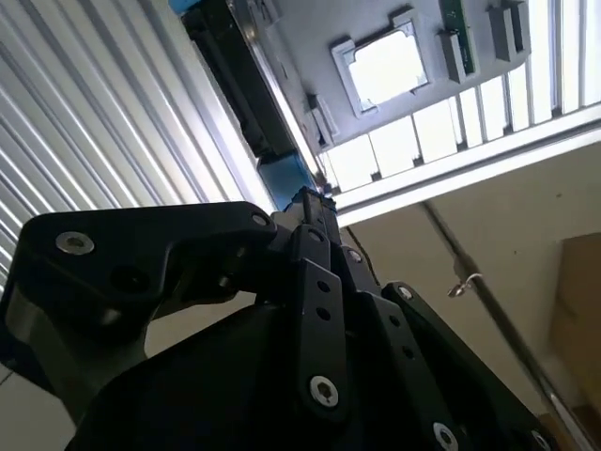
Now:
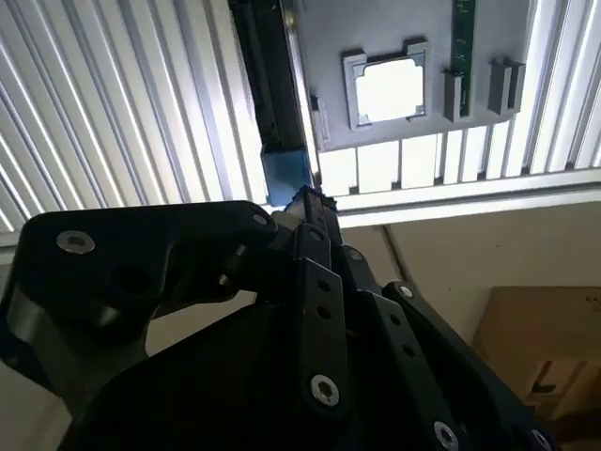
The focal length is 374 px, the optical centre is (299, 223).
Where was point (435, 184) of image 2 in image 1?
[459, 150]
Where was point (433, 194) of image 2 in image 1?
[459, 160]
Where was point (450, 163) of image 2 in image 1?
[470, 125]
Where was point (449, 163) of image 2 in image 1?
[469, 124]
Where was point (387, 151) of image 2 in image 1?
[400, 129]
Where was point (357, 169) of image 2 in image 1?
[374, 155]
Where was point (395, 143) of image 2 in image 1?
[407, 118]
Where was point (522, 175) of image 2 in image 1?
[554, 117]
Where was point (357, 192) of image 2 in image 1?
[380, 177]
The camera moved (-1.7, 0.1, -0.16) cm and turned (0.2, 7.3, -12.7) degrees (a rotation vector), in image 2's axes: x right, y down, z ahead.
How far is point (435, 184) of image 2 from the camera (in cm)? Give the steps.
Match in image 1: (459, 150)
Lens distortion: small
With the camera's turn undone = (459, 150) rotated by (-0.2, -7.3, 12.7) degrees = (417, 185)
Parallax in x = 417 - 435 = -18 px
Pixels from centre = 417 - 299 = 118 px
Depth = (focal length * move right - pixels from centre * move ahead) / parallax = (374 * (-1.7) - 118 * (-0.16)) / (-18) = (-635.8 - (-18.88)) / (-18) = -616.92 / (-18) = 34.3 cm
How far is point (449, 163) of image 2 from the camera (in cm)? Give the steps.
Match in image 1: (469, 124)
Lens distortion: small
With the camera's turn undone = (469, 124) rotated by (-0.2, -7.3, 12.7) degrees = (431, 163)
Parallax in x = 431 - 449 = -18 px
Pixels from centre = 431 - 299 = 132 px
Depth = (focal length * move right - pixels from centre * move ahead) / parallax = (374 * (-1.7) - 132 * (-0.16)) / (-18) = (-635.8 - (-21.12)) / (-18) = -614.68 / (-18) = 34.1 cm
